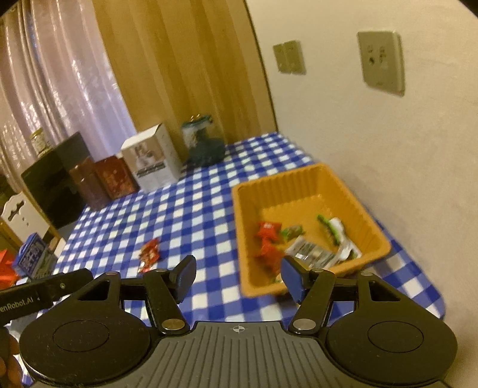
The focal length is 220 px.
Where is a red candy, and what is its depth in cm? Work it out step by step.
Position in the image: (269, 229)
Edge pixels: (259, 228), (278, 232)
Apparent size = sqrt((278 - 259)^2 + (232 - 228)^2) = 19 px
Physical size: about 3.6 cm
Depth = focal length * physical size / apparent size = 220 * 3.6 / 19 = 41.7 cm
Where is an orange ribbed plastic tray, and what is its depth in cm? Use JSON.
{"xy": [292, 197], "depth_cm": 47.6}
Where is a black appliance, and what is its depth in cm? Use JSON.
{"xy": [48, 181], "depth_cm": 77.6}
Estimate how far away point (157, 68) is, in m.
0.61
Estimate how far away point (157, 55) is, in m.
0.58
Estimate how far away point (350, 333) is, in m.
0.05
